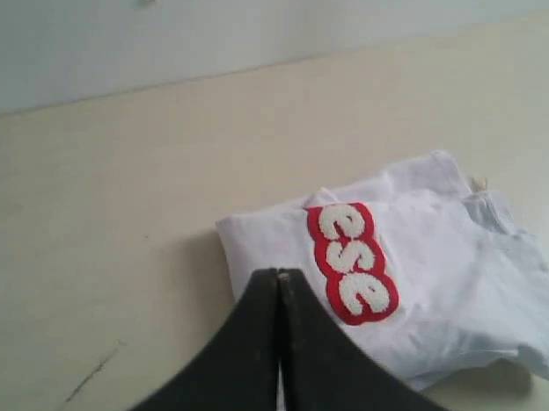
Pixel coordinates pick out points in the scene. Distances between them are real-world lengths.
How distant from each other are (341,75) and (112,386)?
50.2cm

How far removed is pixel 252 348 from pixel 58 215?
1.463ft

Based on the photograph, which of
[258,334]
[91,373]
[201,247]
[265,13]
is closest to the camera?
[258,334]

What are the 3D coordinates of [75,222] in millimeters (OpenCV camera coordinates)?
(-210, 18, 461)

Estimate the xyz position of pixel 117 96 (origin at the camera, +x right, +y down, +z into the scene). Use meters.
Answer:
(-0.210, -0.147, 0.576)

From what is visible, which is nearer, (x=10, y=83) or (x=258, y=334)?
(x=258, y=334)

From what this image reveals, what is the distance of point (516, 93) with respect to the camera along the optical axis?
25.90 inches

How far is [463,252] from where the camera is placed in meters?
0.461

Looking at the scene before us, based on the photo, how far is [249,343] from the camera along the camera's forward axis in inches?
3.18

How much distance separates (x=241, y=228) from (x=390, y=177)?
0.203 metres

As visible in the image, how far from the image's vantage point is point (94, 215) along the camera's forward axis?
46.8 centimetres

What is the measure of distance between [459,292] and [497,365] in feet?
0.236

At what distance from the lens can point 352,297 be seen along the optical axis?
0.396 meters

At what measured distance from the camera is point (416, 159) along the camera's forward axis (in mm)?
543

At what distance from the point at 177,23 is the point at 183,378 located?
52.5cm

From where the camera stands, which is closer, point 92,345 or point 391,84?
point 92,345

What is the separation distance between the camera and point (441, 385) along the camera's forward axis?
39.9 cm

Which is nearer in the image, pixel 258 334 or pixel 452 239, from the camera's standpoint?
pixel 258 334

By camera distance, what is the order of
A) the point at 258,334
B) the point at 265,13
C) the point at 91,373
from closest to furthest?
the point at 258,334 < the point at 91,373 < the point at 265,13

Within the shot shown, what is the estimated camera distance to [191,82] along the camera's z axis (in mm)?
606

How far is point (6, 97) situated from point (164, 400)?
56.4 centimetres

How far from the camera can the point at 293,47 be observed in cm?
62.6

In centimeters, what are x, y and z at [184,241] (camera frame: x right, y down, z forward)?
(-9.5, 3.8, 45.9)
